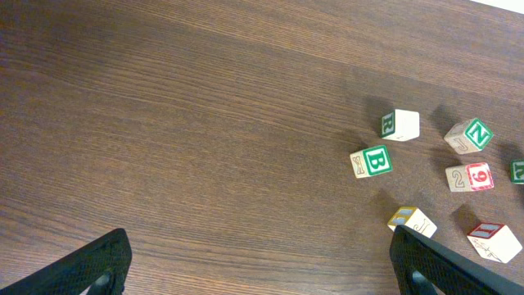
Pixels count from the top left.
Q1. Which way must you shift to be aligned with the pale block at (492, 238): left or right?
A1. right

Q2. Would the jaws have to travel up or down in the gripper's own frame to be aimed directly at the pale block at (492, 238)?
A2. down

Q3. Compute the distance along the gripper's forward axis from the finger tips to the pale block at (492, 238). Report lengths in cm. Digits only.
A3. 15.0

